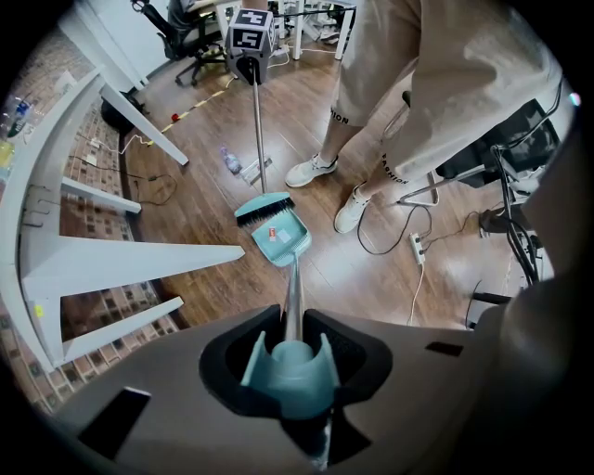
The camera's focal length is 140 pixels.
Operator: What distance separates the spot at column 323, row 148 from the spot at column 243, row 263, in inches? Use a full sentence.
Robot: From the spot at column 323, row 148 to the spot at column 243, row 263 it is 26.9 inches.
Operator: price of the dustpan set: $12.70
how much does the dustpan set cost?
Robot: the dustpan set costs $12.70.
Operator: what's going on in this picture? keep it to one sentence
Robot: a fisheye view of a room where a gripper holds a light teal dustpan by its handle next to a brush, with a person in light shorts and sneakers standing nearby.
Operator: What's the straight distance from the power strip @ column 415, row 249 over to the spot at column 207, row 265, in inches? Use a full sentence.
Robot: The direct distance between the power strip @ column 415, row 249 and the spot at column 207, row 265 works out to 41.9 inches.
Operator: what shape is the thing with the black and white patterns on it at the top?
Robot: roughly a cube with cut corners
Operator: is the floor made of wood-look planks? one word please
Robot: yes
